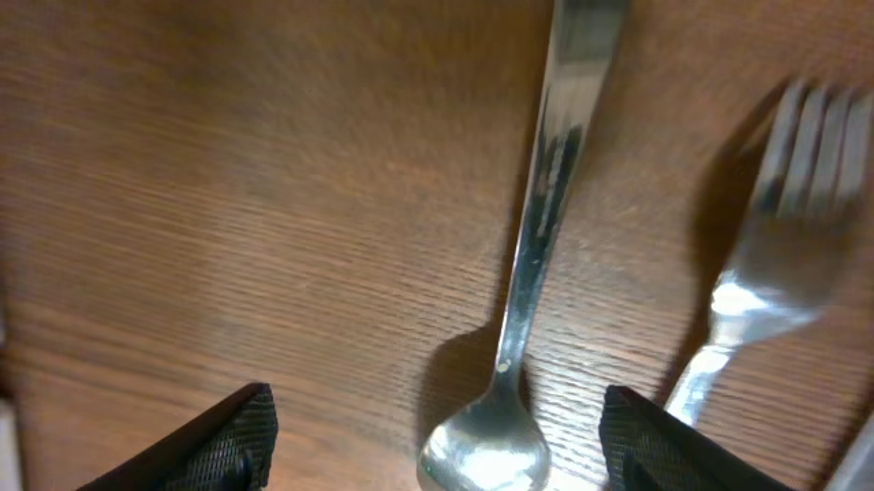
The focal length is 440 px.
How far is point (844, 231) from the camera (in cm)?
11.3
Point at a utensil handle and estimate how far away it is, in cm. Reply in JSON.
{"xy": [712, 359], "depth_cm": 13.4}
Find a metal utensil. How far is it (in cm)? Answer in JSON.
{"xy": [779, 278], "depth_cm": 11.2}
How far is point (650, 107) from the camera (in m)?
0.117
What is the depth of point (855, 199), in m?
0.112
